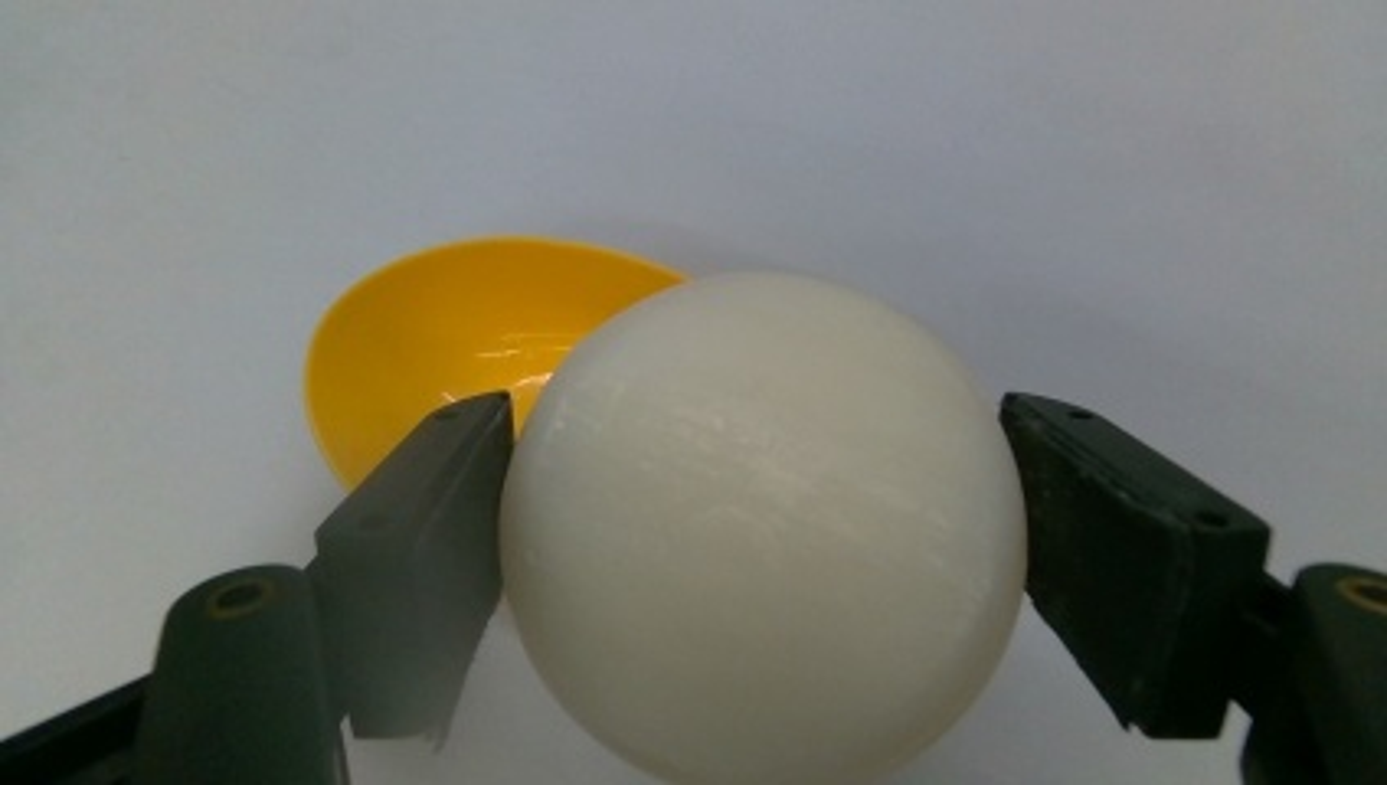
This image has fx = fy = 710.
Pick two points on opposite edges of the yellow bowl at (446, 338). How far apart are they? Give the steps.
True span ≈ 9.0 cm
Opposite edges: (304, 394), (682, 275)
Span in pixels = √((682 − 304)² + (394 − 275)²) = 396 px
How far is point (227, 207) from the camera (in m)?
0.25
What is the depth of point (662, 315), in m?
0.09
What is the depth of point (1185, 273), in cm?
19.7
